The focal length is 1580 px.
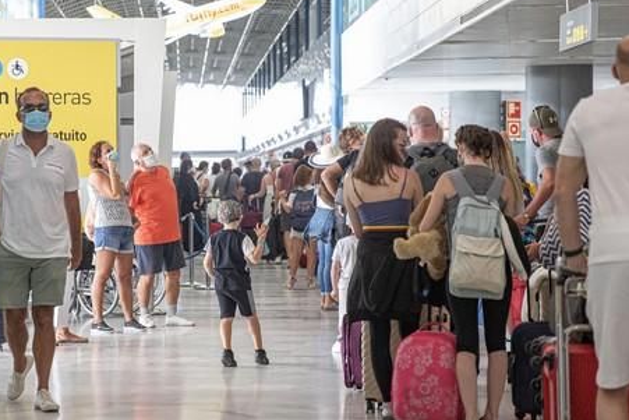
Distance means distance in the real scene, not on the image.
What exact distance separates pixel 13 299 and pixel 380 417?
1952mm

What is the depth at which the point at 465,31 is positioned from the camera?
18.2 m

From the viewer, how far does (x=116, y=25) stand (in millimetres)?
14133

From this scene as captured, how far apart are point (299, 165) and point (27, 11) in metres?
9.01

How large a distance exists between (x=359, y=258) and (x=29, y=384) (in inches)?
99.6

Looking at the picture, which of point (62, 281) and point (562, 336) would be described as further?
point (62, 281)

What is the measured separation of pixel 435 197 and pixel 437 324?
1.00m

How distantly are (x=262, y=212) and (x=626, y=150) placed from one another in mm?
19527

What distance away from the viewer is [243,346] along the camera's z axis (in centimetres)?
1164

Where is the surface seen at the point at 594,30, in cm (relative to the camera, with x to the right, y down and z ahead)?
(213, -137, 1206)

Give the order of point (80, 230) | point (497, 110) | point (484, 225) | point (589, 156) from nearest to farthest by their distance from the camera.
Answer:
point (589, 156) < point (484, 225) < point (80, 230) < point (497, 110)

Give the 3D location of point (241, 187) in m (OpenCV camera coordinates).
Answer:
(-1.18, -0.36, 25.61)

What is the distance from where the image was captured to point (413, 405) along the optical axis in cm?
724

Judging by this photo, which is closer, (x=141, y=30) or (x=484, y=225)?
(x=484, y=225)

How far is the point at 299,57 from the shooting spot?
56936mm

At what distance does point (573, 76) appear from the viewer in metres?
23.5

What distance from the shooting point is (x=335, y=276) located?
522 inches

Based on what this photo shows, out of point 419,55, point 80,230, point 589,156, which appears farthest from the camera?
point 419,55

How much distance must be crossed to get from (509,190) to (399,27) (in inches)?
631

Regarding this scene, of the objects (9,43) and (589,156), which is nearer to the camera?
(589,156)

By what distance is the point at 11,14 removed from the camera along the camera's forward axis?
24032mm

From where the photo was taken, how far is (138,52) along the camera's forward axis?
14243mm

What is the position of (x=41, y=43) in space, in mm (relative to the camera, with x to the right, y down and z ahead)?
(-2275, -1382, 13051)
